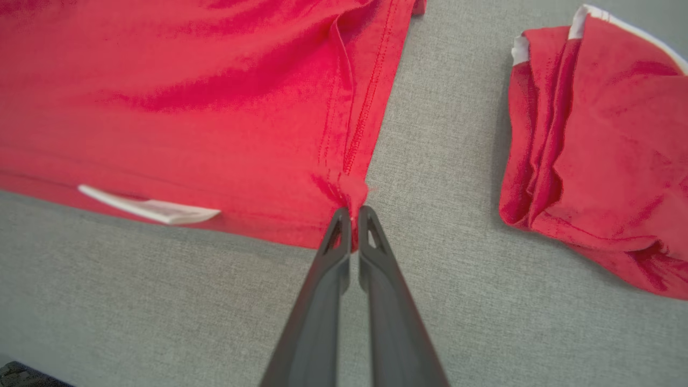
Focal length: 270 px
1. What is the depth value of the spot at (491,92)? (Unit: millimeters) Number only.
205
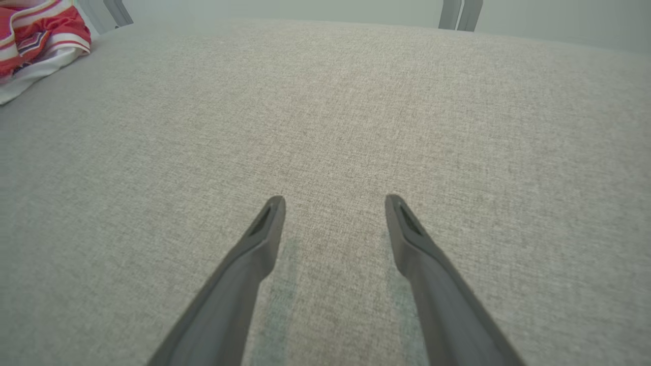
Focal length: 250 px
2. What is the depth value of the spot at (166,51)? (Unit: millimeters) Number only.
290
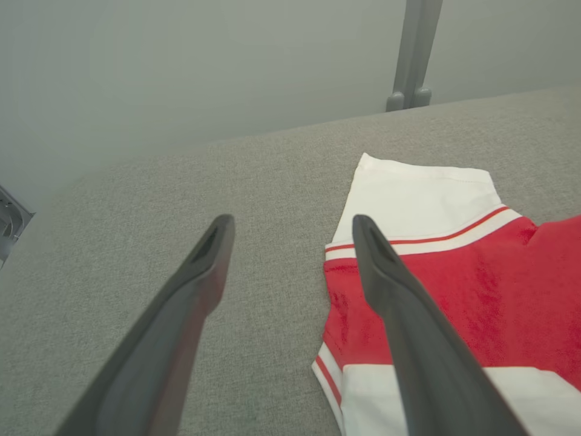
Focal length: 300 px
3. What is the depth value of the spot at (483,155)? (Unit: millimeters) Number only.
312
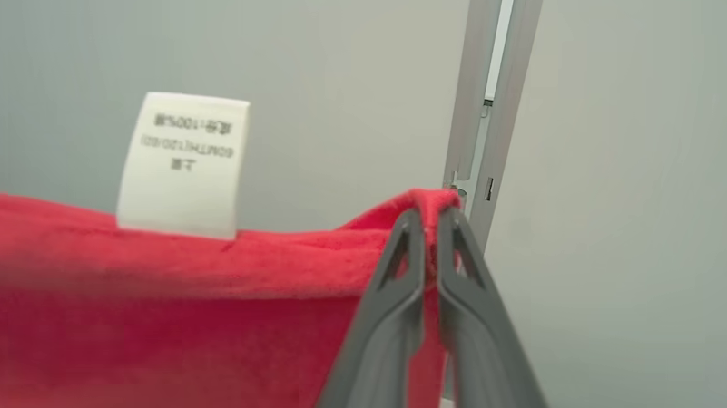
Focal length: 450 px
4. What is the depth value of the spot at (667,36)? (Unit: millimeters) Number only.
357
